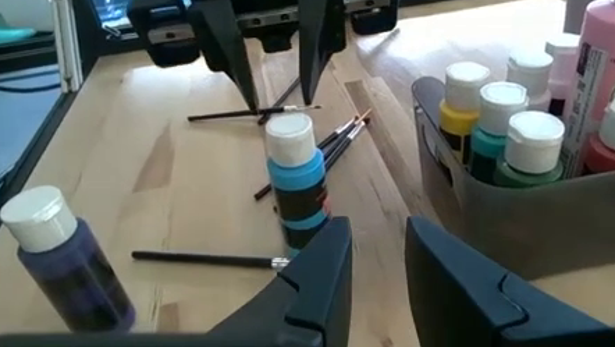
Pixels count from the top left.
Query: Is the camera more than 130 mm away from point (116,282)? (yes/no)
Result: yes
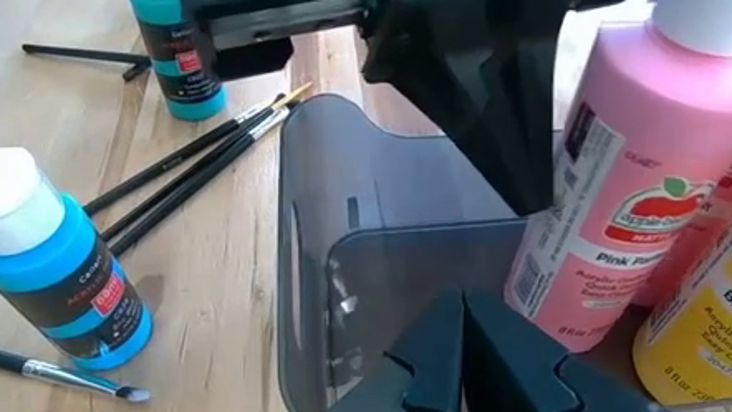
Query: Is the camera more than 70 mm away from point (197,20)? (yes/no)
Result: yes
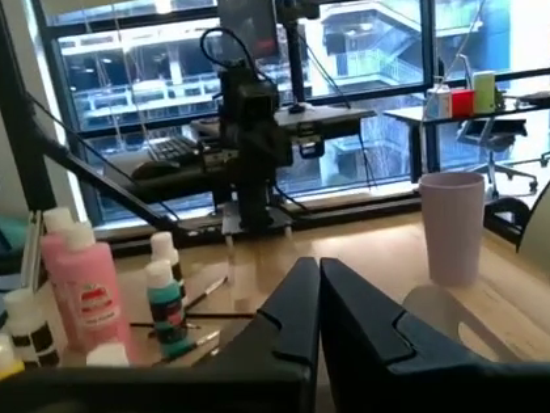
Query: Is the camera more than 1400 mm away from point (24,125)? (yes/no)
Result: no
